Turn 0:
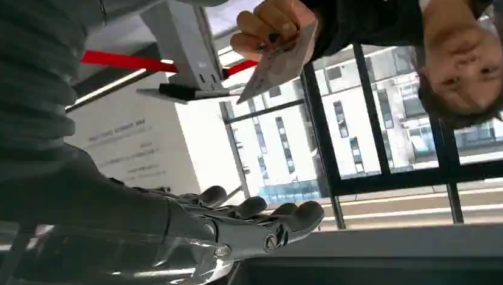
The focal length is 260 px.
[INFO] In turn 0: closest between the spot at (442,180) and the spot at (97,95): the spot at (442,180)
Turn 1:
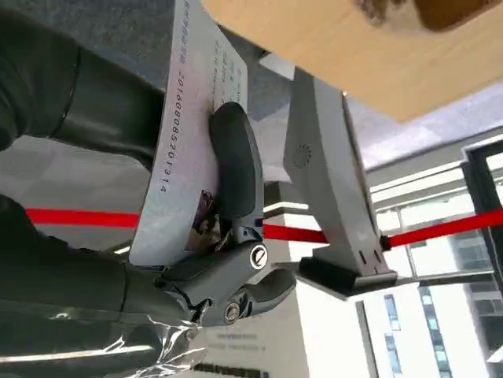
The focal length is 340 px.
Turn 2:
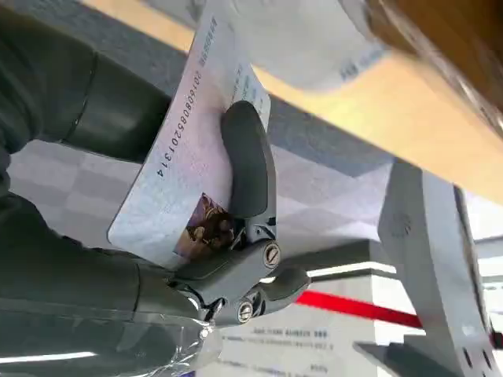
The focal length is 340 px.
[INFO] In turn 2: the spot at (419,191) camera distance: 119 centimetres
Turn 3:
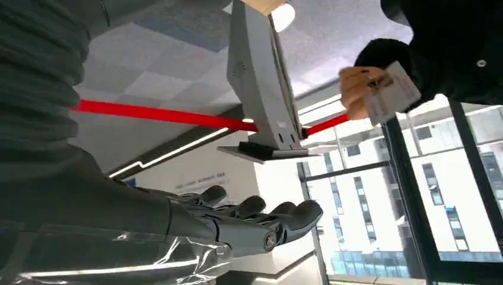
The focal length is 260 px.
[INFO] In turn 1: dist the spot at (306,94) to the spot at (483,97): 165 centimetres
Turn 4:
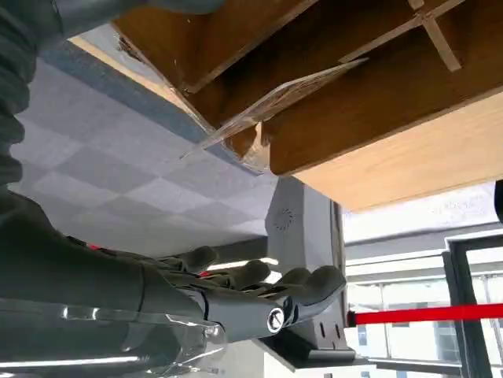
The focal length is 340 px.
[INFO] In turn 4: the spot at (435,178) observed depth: 49 centimetres
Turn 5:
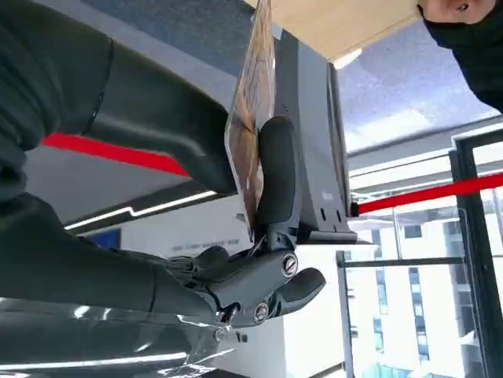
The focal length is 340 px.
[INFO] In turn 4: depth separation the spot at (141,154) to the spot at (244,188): 37 centimetres
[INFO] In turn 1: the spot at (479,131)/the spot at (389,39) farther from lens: the spot at (479,131)
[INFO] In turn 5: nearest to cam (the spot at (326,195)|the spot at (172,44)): the spot at (326,195)
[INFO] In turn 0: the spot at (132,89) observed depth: 356 centimetres
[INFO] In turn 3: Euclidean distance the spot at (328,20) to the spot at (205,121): 152 centimetres
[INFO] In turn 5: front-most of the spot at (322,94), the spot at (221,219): the spot at (322,94)
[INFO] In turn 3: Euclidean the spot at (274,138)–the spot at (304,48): 152 centimetres
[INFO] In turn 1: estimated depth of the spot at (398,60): 40 centimetres
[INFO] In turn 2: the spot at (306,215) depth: 272 centimetres
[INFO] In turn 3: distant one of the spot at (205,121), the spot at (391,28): the spot at (391,28)
